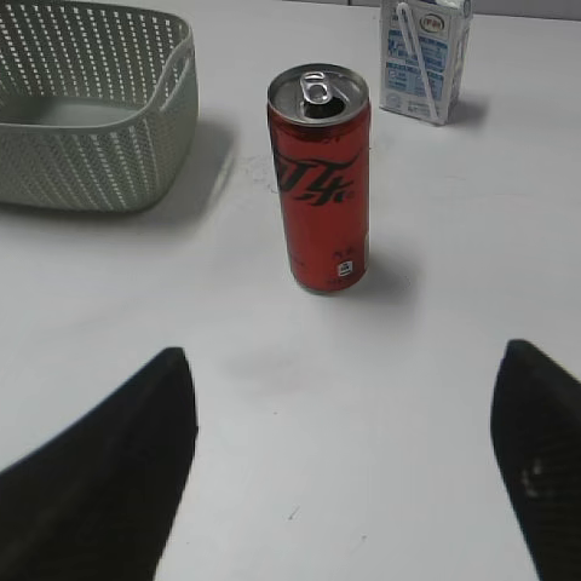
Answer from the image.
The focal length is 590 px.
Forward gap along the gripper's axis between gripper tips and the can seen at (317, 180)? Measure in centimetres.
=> 23.5
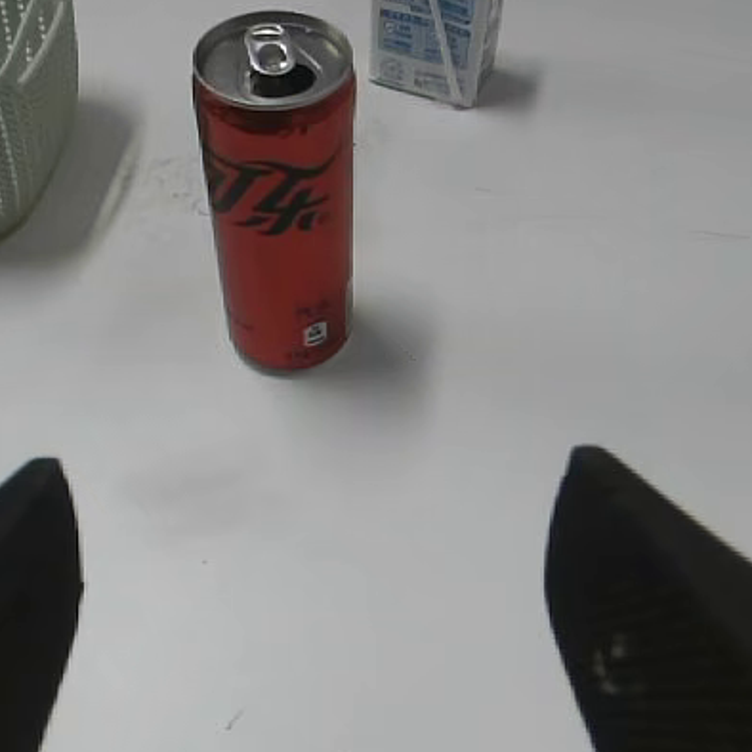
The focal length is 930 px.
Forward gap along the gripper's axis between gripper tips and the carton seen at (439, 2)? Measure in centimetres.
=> 42.6
